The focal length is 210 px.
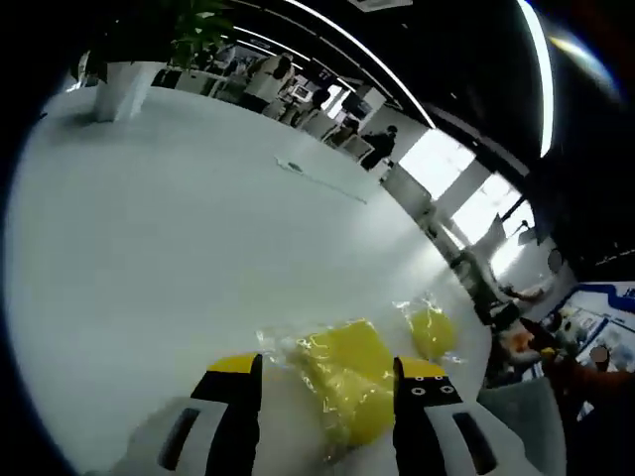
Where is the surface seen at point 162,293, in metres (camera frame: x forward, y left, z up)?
(0.118, 0.122, -0.027)

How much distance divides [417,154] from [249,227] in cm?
508.7

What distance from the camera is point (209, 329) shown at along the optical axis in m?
0.13

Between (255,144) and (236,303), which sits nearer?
(236,303)

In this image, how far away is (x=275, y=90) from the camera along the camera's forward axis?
1819 mm

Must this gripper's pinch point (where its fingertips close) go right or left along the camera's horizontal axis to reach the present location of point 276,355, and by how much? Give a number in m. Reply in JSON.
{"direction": "left", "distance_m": 0.038}

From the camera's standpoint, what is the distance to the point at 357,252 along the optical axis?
34.5 cm

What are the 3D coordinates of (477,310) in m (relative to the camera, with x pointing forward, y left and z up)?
(0.627, -0.564, -0.205)

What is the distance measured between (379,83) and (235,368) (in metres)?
5.63

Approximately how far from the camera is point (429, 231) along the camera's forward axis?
2.13 m

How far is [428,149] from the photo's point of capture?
399.3 cm

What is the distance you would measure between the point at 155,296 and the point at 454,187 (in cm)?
469.2

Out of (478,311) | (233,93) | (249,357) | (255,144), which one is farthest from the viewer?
(233,93)

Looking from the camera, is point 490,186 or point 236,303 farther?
point 490,186

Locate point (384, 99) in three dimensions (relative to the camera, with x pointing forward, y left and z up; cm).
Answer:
(432.7, -151.0, 421.4)

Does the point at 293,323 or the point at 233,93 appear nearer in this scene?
the point at 293,323

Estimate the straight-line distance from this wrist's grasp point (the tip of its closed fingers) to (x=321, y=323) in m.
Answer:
0.07

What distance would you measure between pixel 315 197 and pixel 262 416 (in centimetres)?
35.7

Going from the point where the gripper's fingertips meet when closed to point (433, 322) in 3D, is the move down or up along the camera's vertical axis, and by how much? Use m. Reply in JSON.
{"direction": "down", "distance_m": 0.044}

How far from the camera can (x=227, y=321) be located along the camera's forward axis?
14.1 cm

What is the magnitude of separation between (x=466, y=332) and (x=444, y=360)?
0.22m

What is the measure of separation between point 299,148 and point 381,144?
9.459 ft

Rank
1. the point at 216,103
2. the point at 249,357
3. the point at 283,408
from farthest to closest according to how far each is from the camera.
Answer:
the point at 216,103 > the point at 283,408 > the point at 249,357

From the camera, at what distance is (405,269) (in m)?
0.43

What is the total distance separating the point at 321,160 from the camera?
638 mm

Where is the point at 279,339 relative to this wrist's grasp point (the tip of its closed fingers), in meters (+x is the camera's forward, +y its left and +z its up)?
(0.034, 0.037, -0.017)

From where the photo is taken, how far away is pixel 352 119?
2.81 meters
